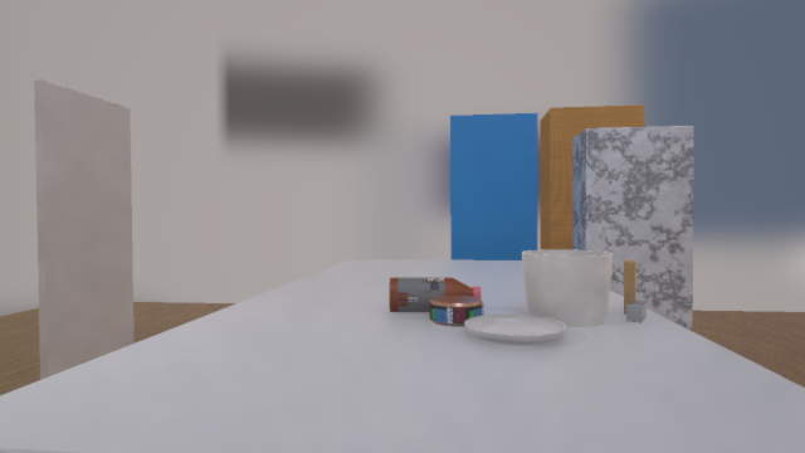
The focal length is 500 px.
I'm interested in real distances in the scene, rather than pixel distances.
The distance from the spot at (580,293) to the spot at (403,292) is 28.3 cm.
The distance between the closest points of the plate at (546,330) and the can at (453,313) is 0.6 cm.
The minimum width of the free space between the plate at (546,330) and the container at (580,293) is 1.9 cm.
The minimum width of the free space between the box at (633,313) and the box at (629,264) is 1.2 cm.
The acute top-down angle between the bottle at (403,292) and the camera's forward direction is 88 degrees.
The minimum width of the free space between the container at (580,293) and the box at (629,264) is 5.0 cm.
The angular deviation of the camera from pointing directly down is 89 degrees.
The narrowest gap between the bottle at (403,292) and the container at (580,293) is 7.4 cm.
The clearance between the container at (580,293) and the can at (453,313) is 7.2 cm.
